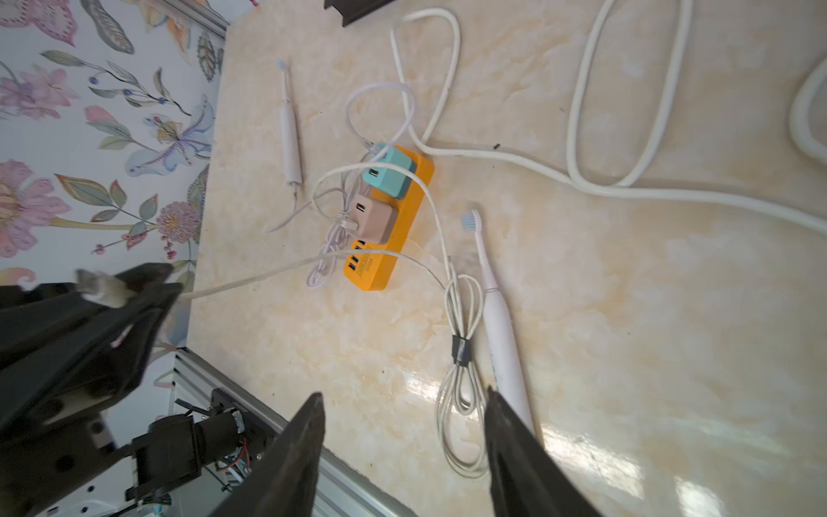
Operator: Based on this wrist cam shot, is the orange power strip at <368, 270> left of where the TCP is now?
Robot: yep
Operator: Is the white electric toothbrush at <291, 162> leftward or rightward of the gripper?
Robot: left
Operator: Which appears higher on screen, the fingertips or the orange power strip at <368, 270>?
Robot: the orange power strip at <368, 270>
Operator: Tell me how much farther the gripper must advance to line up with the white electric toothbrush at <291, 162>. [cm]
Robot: roughly 40.6 centimetres
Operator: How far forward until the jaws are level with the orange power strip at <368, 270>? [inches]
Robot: roughly 8.8 inches
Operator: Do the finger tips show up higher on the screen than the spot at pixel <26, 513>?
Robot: yep
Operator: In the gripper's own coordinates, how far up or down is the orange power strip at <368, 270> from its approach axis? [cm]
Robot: 8.2 centimetres down
